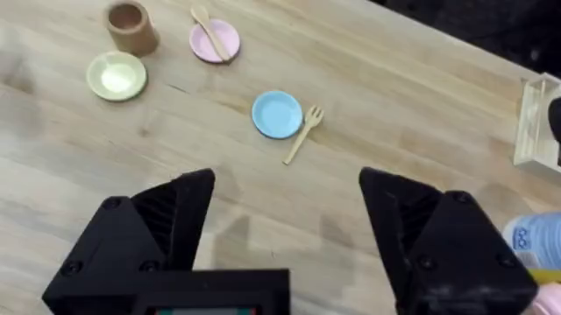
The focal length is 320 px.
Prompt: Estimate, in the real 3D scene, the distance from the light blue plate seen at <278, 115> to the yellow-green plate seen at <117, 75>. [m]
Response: About 0.246m, straight-line.

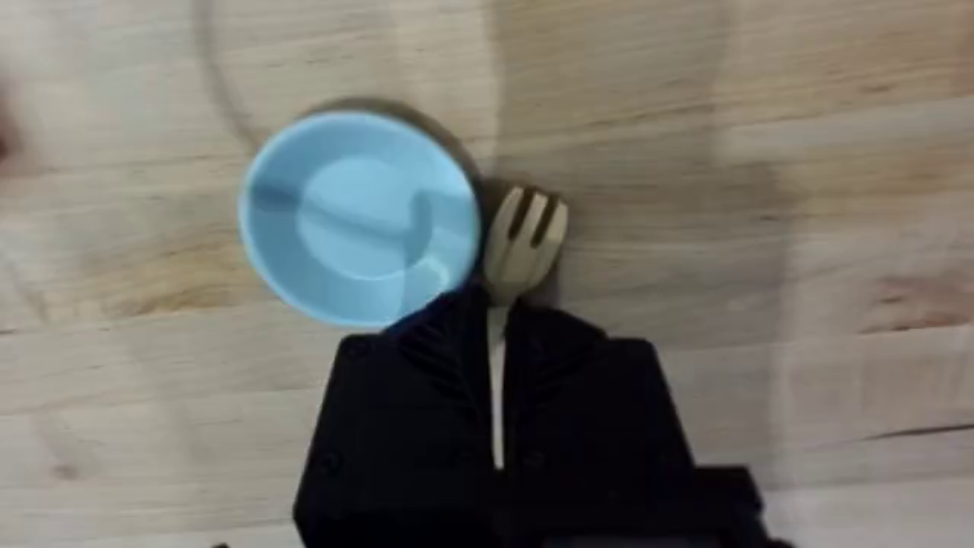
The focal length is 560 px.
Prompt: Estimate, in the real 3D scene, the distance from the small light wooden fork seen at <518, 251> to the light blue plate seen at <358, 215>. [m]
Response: About 0.057m, straight-line.

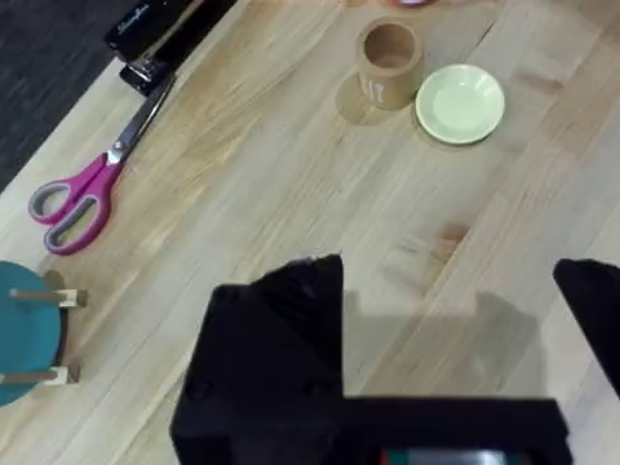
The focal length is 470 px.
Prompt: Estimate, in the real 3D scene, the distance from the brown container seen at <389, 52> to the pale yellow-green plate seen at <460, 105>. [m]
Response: About 0.081m, straight-line.

